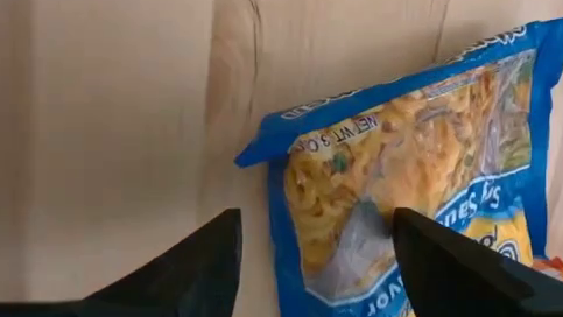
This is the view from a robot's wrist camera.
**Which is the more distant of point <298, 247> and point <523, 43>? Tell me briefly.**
point <523, 43>

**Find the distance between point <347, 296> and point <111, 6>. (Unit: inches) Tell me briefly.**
It comes to 3.8 inches.

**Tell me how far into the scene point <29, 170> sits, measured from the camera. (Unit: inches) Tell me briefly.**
It's roughly 3.5 inches from the lens.

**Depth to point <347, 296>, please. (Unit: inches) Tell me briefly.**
Maybe 4.1 inches.

